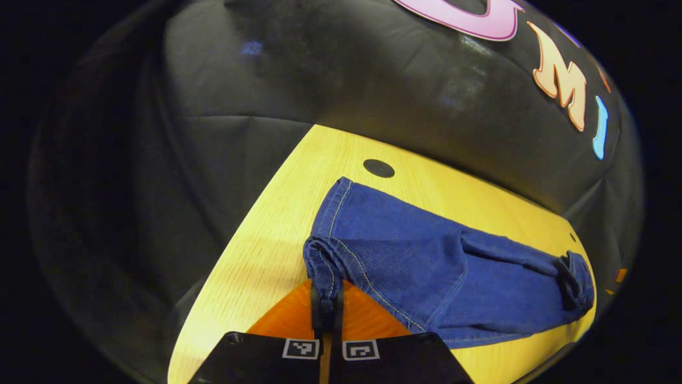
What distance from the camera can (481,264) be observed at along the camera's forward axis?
20.5cm

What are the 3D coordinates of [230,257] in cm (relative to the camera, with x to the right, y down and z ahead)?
(-9.6, 6.5, 15.6)

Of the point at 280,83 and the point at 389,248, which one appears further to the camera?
the point at 280,83

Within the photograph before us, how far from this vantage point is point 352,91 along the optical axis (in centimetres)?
36.5

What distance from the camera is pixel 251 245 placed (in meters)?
0.173

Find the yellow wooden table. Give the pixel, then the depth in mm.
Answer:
(254,248), 172 mm

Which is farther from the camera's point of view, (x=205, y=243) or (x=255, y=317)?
(x=205, y=243)

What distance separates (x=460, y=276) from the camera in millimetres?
182

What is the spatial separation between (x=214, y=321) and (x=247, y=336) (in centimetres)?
7.9

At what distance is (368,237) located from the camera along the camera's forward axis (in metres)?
0.214

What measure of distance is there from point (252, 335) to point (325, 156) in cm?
31.2

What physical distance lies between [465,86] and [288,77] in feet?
1.166

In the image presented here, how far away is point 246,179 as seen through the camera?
18.14 inches

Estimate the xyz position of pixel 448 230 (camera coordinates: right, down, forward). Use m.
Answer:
(0.143, 0.057, 0.246)

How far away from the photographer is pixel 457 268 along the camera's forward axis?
0.191 meters

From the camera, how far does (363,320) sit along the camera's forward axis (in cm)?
8.6

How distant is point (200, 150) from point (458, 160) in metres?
0.610

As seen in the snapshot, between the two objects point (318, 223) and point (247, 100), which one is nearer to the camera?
point (318, 223)

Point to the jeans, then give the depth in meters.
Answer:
(437, 268), 0.189 meters
